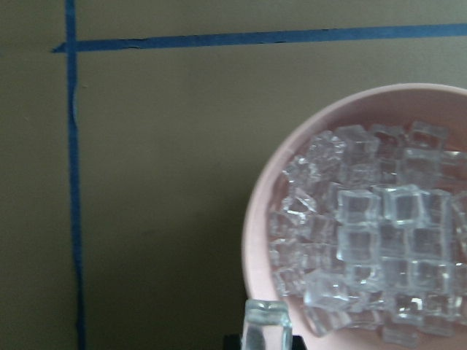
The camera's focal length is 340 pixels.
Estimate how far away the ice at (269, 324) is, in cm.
14.5
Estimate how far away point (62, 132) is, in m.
0.318
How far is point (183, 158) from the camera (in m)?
0.308
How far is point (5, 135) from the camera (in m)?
0.323
